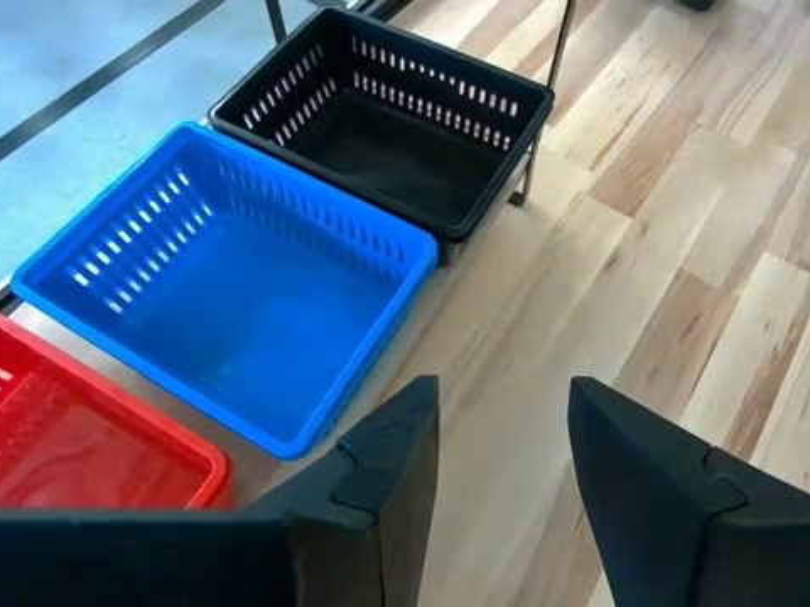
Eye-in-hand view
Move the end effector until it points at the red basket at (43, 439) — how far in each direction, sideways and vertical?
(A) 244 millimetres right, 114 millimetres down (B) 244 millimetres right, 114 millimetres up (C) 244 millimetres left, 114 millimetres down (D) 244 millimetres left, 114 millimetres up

(C) 244 millimetres left, 114 millimetres down

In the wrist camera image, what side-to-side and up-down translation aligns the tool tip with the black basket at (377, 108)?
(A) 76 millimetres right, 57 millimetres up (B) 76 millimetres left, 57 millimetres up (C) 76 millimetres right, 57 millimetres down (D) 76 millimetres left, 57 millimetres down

(B) 76 millimetres left, 57 millimetres up

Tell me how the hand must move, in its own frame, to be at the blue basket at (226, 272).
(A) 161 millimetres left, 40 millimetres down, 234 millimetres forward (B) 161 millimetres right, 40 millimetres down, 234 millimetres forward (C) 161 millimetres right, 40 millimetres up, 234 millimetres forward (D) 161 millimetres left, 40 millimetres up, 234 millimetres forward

(A) 161 millimetres left, 40 millimetres down, 234 millimetres forward

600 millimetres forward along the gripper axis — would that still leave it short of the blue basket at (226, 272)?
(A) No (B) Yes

(A) No

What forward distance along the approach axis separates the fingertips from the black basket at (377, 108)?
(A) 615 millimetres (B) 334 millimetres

(B) 334 millimetres

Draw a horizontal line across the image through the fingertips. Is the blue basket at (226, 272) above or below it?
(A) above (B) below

(A) above

